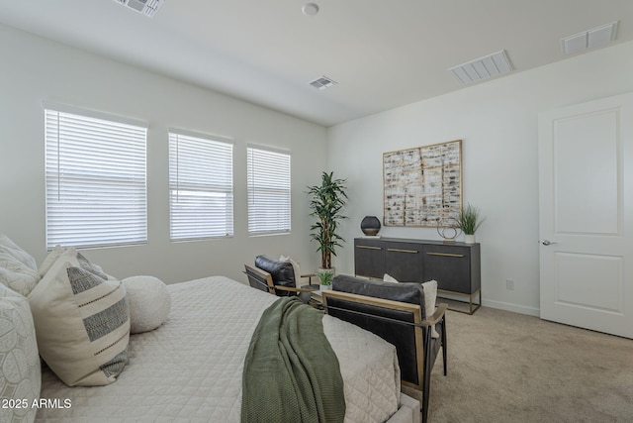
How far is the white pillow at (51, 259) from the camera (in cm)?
146.2
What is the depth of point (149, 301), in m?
1.60
